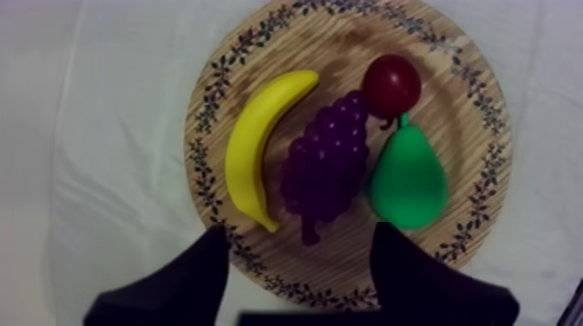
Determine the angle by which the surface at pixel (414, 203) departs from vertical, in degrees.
84 degrees
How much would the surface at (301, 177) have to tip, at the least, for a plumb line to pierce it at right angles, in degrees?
8 degrees
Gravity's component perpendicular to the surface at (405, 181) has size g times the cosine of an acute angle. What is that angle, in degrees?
17 degrees
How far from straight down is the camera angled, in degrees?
16 degrees
